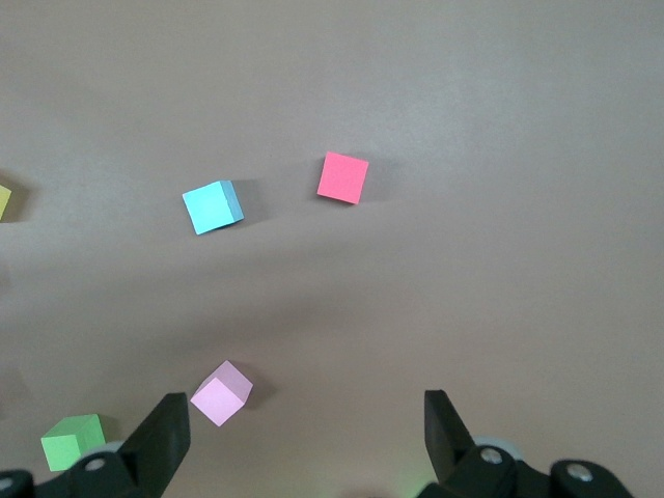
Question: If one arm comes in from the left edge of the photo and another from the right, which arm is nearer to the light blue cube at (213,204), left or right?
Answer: left

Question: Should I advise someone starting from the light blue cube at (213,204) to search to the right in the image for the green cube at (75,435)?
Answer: no

